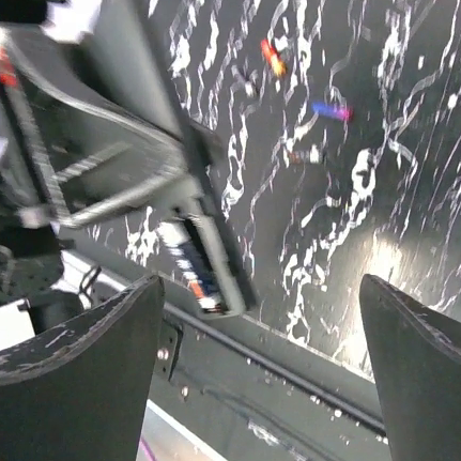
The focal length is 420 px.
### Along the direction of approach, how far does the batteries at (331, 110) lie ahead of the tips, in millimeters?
Around 283 millimeters

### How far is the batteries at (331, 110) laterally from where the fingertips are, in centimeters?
6.6 centimeters to the right

